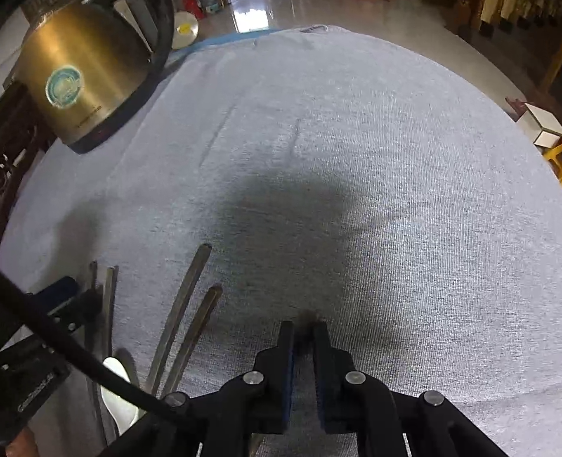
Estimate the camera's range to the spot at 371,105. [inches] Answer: About 7.3 inches
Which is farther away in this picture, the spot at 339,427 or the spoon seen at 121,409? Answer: The spoon seen at 121,409
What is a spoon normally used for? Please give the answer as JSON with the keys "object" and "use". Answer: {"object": "spoon", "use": "scooping, stirring or eating food"}
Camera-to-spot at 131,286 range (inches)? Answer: About 6.0 inches
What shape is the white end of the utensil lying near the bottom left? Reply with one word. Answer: Oval
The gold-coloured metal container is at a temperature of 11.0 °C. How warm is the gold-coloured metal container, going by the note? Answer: The gold-coloured metal container is at 11.0 °C.
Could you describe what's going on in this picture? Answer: A black gripper reaches in from the bottom over a surface covered with grey fabric. Several thin brown sticks and a white-ended utensil lie toward the lower left, and a gold-coloured metal container with a black handle stands at the top left. Part of the floor shows beyond the far edge of the fabric.
